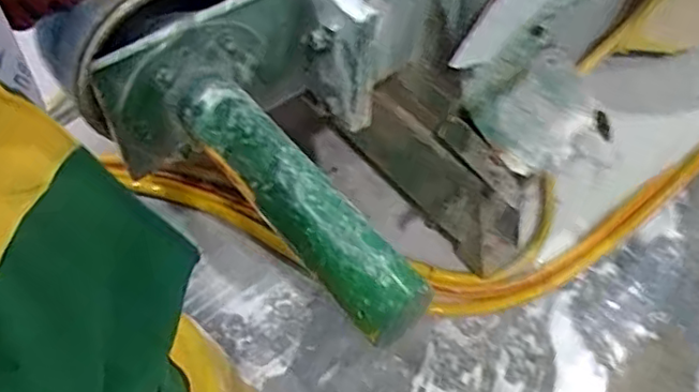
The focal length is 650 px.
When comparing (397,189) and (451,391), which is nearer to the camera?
(451,391)

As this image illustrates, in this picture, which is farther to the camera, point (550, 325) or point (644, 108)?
point (644, 108)

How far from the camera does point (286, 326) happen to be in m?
1.33

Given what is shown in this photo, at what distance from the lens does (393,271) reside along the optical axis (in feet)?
2.23

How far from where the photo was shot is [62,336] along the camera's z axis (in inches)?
9.58

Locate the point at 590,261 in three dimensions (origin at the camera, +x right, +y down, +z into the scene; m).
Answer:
(0.527, 0.144, 1.432)

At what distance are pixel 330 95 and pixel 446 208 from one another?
454mm

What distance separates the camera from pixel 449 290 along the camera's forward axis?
4.526 ft

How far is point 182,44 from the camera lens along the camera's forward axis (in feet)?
2.56

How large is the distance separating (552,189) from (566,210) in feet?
0.20

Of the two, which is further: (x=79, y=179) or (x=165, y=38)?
(x=165, y=38)

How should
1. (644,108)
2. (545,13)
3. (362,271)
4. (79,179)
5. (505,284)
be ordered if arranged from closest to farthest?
(79,179) < (362,271) < (545,13) < (505,284) < (644,108)

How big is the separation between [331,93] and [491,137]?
374 mm

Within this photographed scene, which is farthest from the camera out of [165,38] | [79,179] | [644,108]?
[644,108]

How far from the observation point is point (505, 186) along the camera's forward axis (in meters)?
1.16

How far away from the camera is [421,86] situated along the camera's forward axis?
3.953 feet

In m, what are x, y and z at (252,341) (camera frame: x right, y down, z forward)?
(-0.195, 0.293, 1.316)

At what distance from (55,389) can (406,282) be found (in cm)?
46.4

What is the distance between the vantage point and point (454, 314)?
1358 millimetres

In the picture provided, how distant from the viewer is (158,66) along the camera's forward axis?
0.77 m

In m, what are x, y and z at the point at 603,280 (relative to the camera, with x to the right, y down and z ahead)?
(0.548, 0.182, 1.413)

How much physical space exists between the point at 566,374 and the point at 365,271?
0.81 metres

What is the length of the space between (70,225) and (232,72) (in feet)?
2.13
